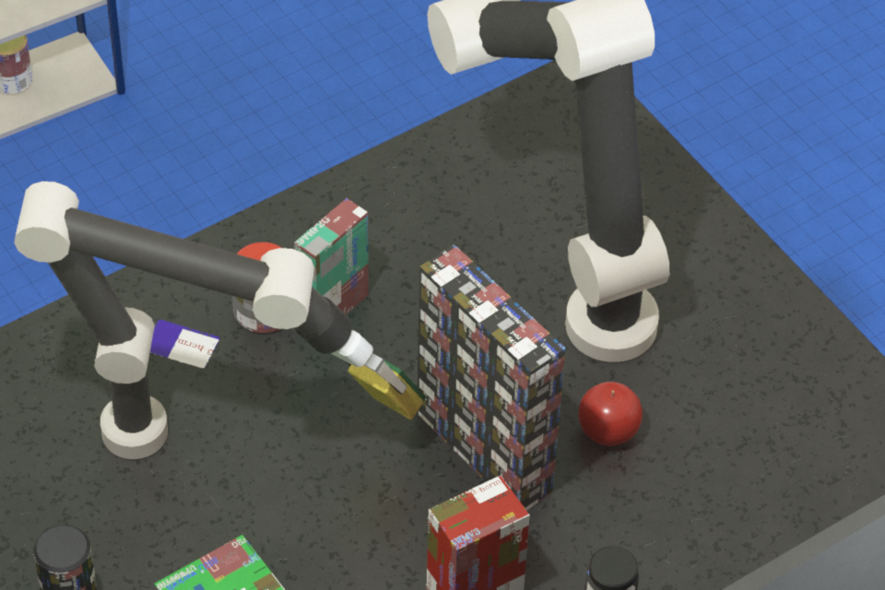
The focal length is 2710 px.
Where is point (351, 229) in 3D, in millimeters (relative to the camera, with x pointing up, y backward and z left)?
(83, -3412, 114)

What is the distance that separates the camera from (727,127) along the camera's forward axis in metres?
4.877

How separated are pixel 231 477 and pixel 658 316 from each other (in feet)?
1.939

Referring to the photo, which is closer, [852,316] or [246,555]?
[246,555]

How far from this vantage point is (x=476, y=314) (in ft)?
10.370

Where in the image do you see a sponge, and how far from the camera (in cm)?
[387, 393], 323.7 cm

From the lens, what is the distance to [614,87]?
127.40 inches

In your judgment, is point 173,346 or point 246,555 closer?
point 246,555

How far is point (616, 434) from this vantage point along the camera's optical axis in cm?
336.5

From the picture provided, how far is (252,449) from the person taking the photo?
11.143 ft

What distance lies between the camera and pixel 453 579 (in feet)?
10.377

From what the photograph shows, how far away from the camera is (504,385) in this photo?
10.456ft

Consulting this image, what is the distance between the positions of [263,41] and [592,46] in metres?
1.884

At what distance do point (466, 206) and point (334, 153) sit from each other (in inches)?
47.04

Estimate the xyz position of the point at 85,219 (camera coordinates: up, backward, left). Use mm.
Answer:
(85, -3075, 405)

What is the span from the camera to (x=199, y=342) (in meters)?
3.499

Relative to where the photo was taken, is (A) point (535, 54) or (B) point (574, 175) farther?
(B) point (574, 175)

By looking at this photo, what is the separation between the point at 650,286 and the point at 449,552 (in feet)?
1.605
